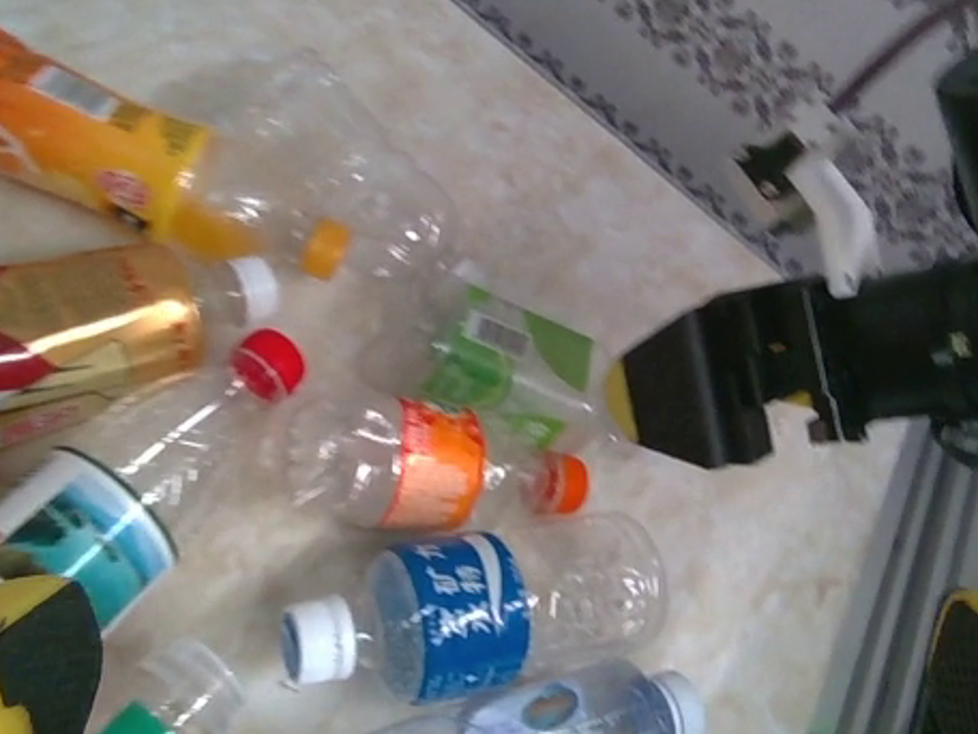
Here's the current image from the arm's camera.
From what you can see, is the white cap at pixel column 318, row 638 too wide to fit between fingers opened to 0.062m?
nope
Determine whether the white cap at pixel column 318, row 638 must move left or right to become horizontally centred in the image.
right
